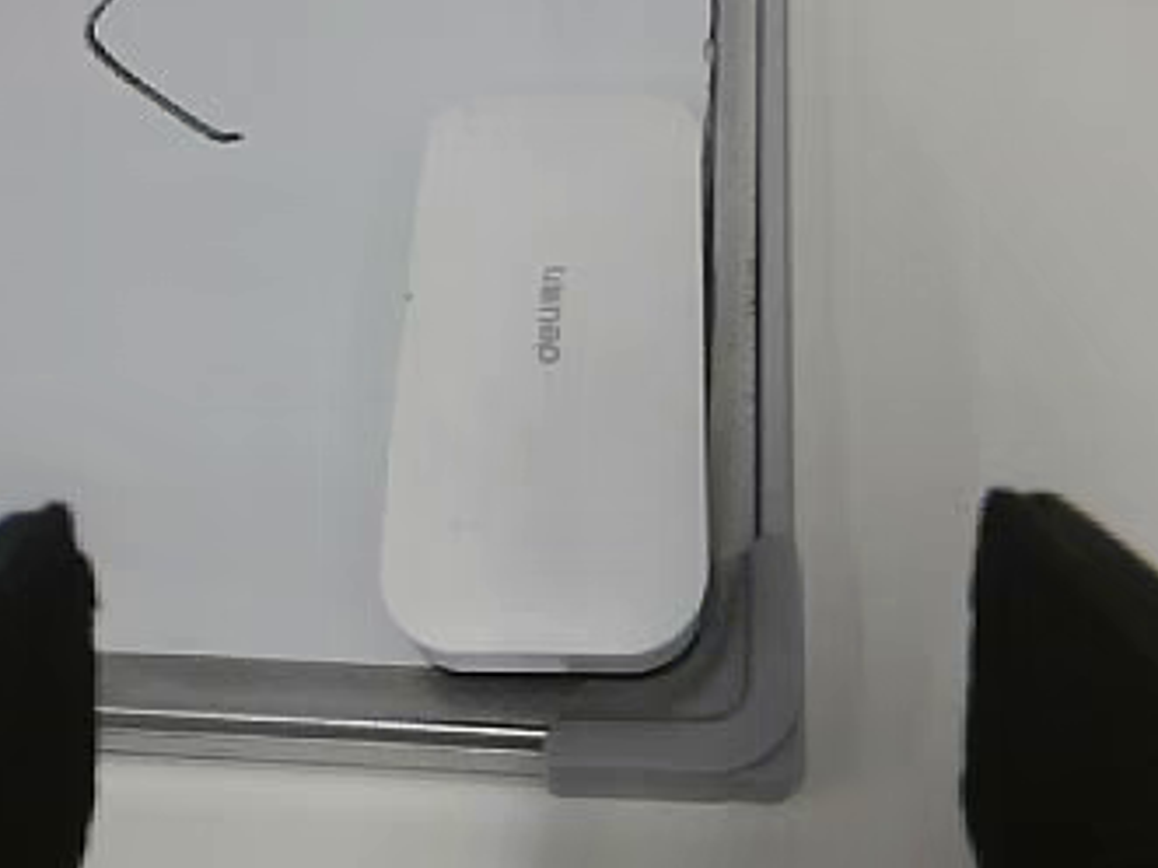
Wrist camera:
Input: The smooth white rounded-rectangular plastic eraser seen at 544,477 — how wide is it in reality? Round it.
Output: 6 cm
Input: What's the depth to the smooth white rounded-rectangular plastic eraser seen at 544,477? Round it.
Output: 33 cm
